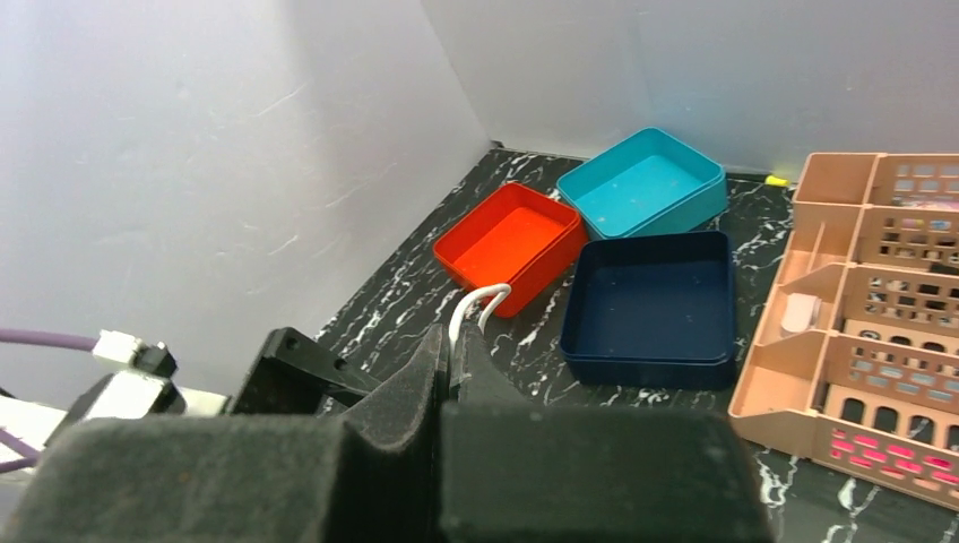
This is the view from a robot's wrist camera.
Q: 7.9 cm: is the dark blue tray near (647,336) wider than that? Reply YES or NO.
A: YES
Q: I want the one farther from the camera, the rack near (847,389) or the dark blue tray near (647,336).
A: The dark blue tray
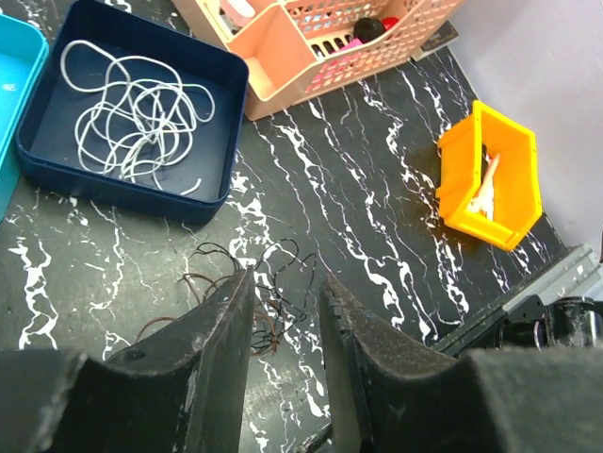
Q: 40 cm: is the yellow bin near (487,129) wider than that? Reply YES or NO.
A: NO
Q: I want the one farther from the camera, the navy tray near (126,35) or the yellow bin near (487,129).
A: The yellow bin
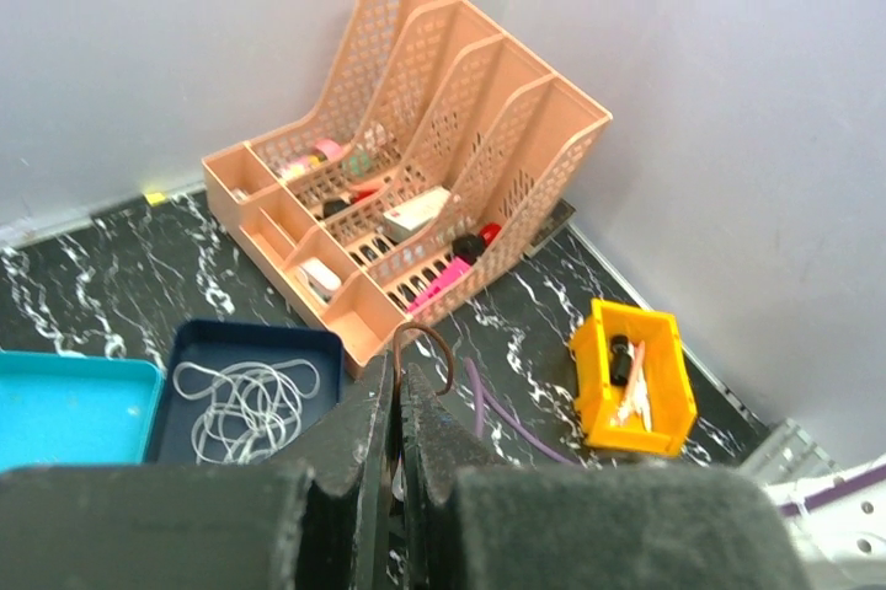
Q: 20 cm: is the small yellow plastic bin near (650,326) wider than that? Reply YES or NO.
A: NO
